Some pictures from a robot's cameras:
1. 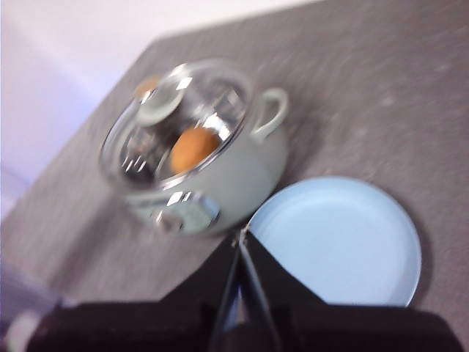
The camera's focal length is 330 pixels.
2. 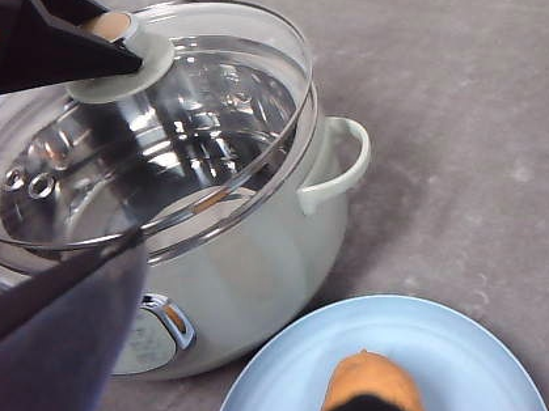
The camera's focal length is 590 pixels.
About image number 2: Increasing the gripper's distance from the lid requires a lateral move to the right.
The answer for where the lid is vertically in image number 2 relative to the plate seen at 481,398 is up.
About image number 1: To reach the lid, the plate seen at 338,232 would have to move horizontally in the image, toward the left.
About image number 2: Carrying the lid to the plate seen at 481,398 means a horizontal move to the right in the frame.
